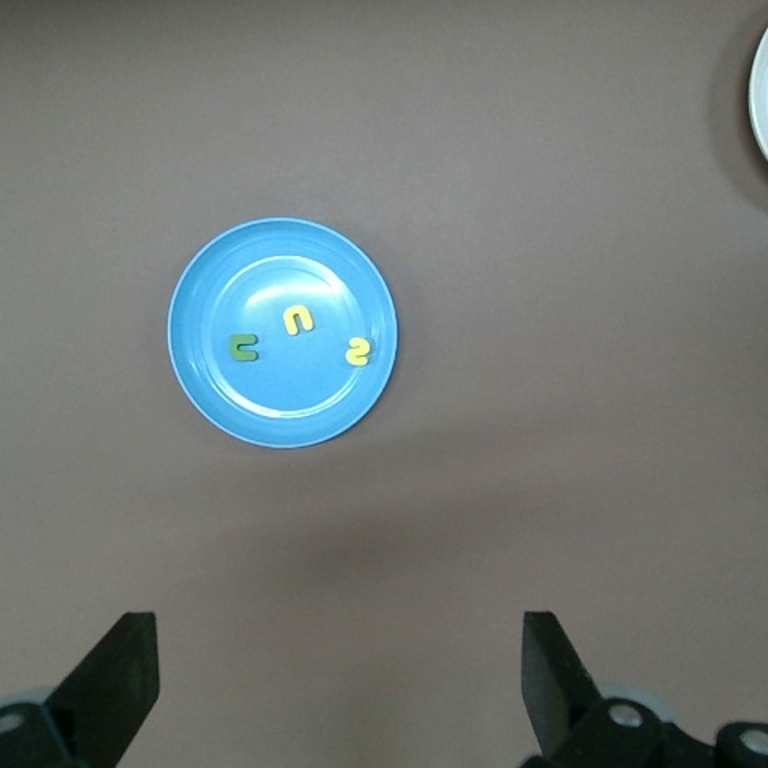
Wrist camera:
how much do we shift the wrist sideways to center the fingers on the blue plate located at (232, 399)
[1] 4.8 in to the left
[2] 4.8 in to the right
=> 1
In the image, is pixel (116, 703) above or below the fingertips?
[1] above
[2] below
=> 2
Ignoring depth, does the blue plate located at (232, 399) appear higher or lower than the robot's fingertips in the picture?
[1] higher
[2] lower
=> 1
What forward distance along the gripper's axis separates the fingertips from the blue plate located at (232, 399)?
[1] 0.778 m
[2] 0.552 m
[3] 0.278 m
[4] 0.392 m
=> 4
